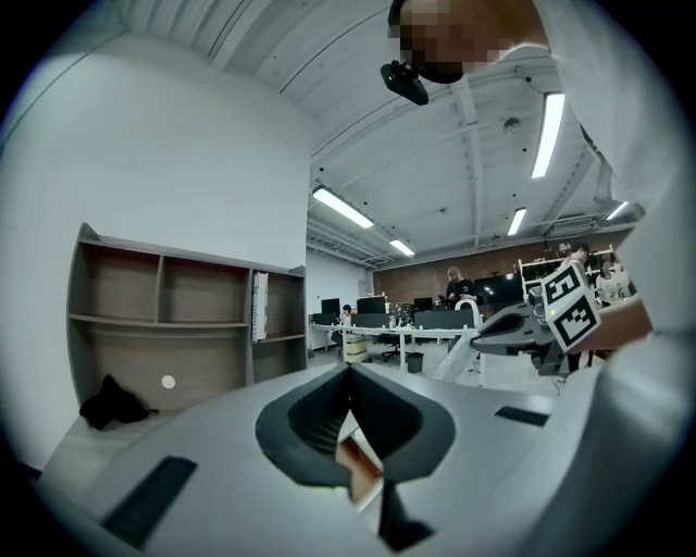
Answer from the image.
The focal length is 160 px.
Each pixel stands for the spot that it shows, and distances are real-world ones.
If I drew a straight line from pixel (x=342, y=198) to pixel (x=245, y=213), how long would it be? about 5.2 feet
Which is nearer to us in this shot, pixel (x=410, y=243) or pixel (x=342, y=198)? pixel (x=342, y=198)
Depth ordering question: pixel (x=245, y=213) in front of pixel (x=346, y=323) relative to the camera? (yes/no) yes
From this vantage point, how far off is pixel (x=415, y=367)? about 8.3 feet
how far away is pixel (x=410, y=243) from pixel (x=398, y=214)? about 5.6 feet
